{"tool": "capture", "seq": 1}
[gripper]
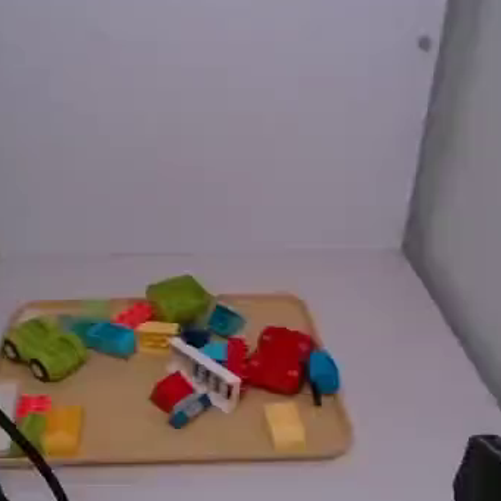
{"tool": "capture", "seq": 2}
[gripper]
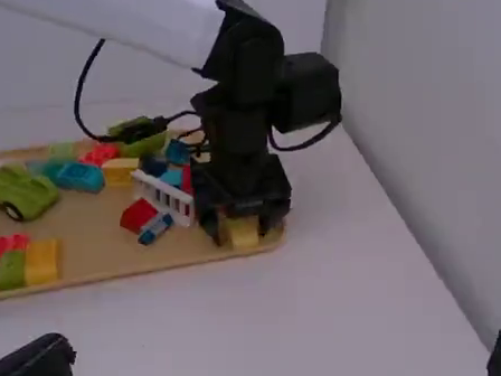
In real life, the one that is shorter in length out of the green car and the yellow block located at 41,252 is the yellow block.
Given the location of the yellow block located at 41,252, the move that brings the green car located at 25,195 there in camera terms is 5.3 cm to the right, 6.4 cm down and 5.8 cm back.
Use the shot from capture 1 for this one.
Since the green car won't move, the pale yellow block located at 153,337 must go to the left in the image to meet it.
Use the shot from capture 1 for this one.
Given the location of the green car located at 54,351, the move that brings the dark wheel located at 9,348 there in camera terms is 5.6 cm to the right, 0.1 cm down and 1.4 cm back.
